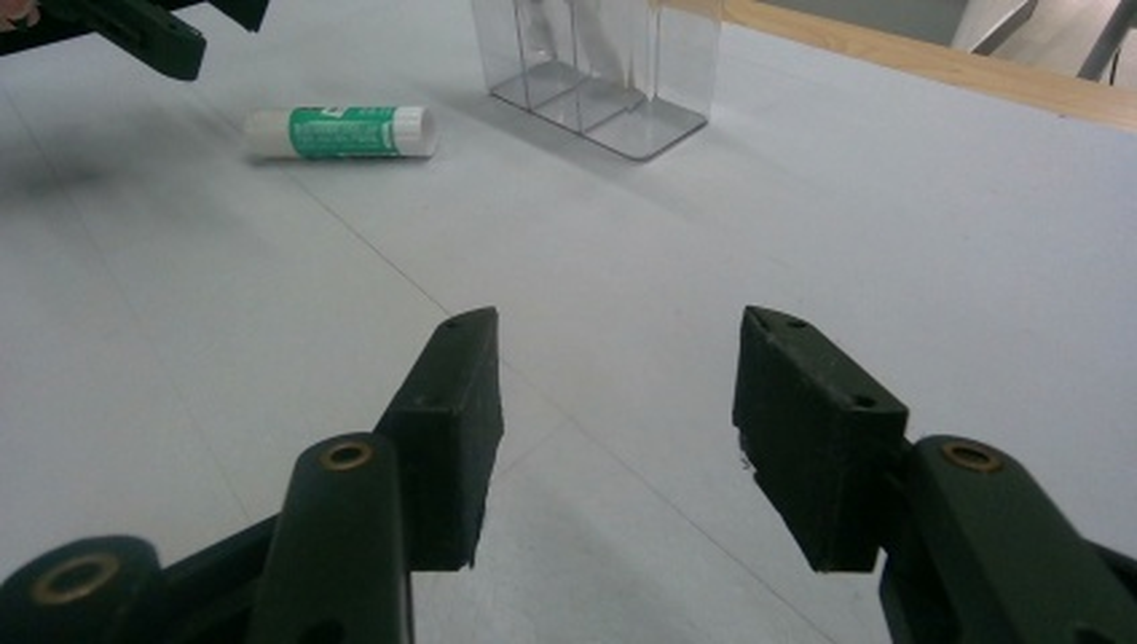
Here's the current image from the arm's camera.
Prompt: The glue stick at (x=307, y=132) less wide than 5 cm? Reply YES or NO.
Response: YES

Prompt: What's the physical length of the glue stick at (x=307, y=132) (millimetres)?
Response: about 100 mm

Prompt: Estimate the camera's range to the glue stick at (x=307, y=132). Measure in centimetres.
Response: about 29.6 cm

